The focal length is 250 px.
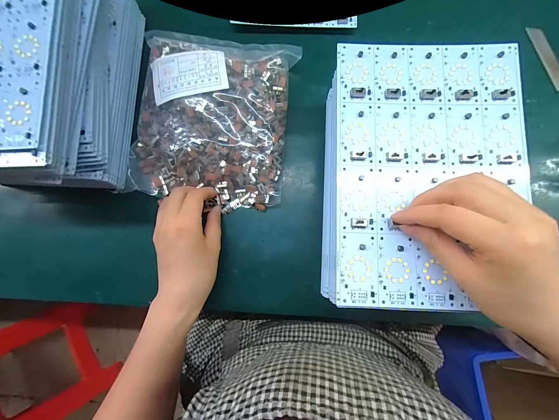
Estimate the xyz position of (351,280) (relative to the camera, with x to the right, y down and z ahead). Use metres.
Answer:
(0.060, 0.059, 0.207)

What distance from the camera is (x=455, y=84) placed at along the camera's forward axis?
22.9 centimetres

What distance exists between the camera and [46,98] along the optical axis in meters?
0.21

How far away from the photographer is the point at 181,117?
283 millimetres

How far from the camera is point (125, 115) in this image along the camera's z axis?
309 mm

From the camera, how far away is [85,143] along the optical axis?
0.818 ft

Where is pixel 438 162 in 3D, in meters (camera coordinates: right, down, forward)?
(0.142, -0.042, 0.221)

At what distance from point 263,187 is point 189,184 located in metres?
0.09

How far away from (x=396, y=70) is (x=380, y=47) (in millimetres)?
28

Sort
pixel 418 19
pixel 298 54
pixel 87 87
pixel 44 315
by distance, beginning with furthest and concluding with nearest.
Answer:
pixel 44 315
pixel 418 19
pixel 298 54
pixel 87 87

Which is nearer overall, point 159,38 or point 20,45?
point 20,45

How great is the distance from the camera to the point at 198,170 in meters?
0.30

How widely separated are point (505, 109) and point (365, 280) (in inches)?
7.85

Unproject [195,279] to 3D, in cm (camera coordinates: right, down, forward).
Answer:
(-8.3, 6.8, 24.4)

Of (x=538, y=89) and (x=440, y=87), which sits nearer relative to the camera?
(x=440, y=87)

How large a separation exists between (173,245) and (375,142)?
0.21m

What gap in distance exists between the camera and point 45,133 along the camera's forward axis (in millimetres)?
205

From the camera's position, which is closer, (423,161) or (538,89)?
(423,161)

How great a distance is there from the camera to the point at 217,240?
0.27 metres

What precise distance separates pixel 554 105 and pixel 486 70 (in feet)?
0.58

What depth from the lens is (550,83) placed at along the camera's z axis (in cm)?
31.7

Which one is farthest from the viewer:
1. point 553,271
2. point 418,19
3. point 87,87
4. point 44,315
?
point 44,315

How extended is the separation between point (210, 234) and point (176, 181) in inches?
3.42
